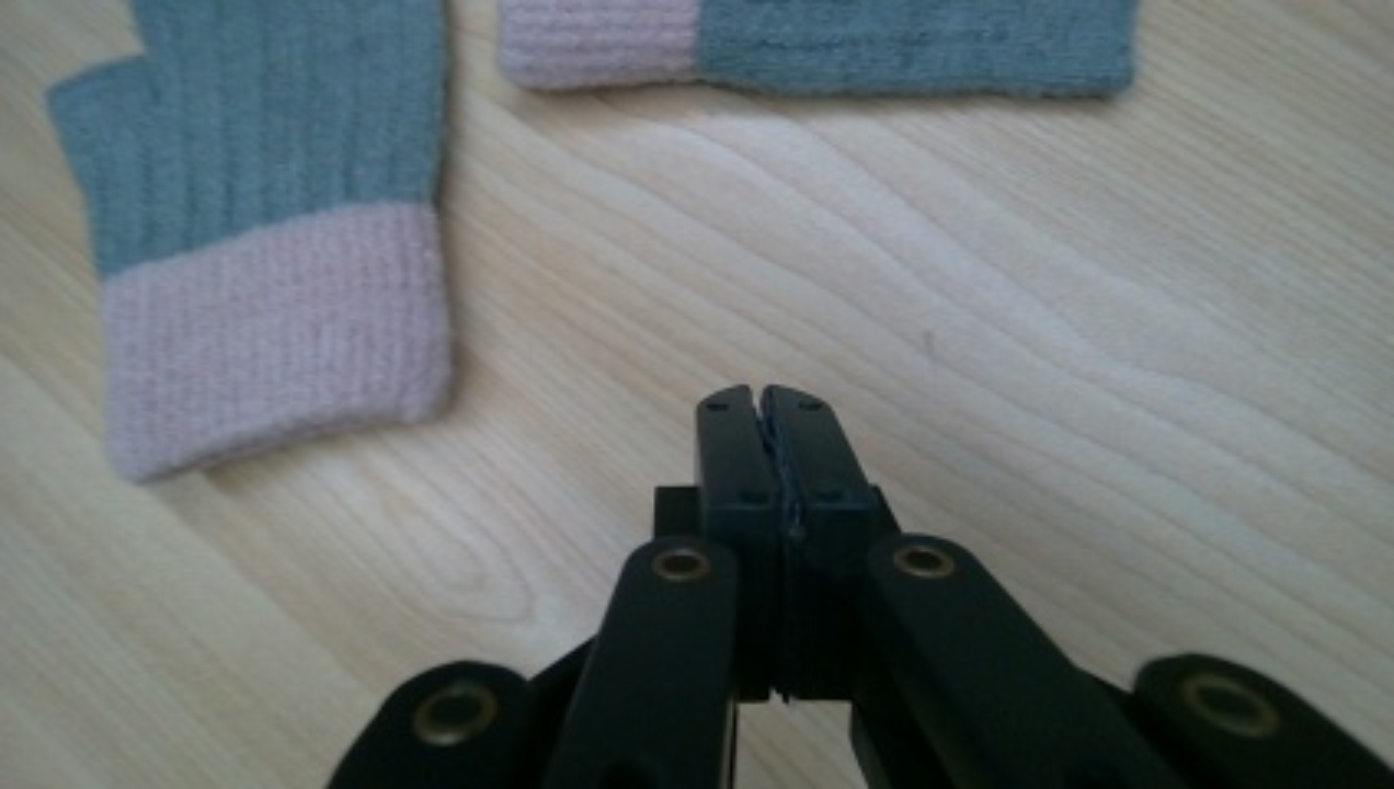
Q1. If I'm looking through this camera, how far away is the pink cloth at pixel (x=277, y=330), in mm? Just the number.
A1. 163

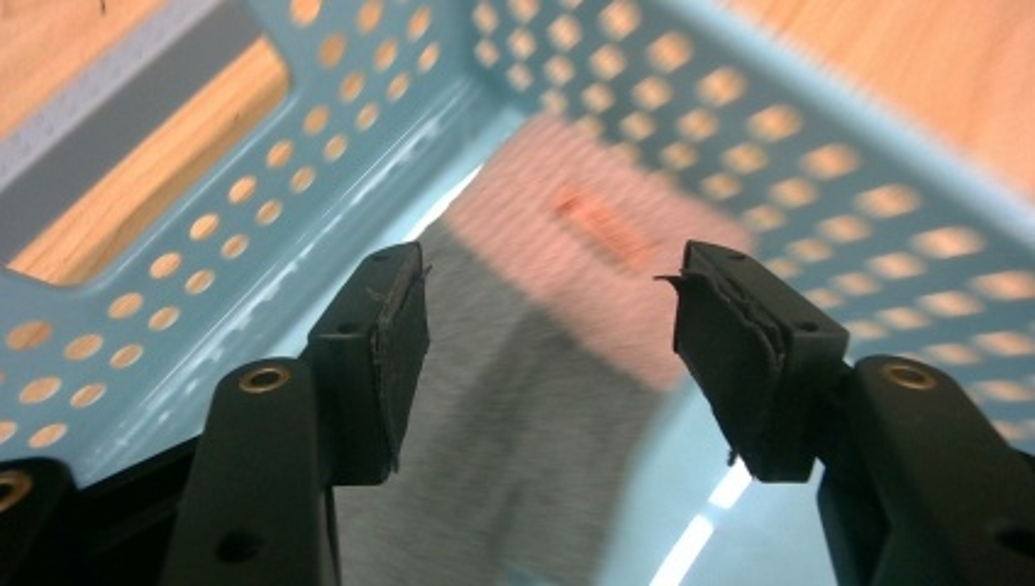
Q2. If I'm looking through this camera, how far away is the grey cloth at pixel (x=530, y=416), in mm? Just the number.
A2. 156

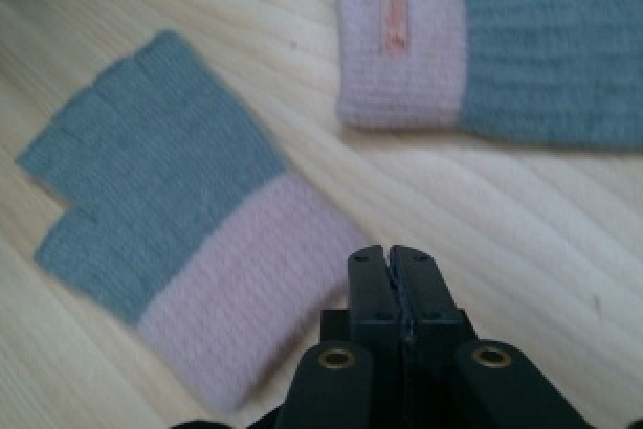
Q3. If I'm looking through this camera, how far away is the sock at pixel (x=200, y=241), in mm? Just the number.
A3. 174

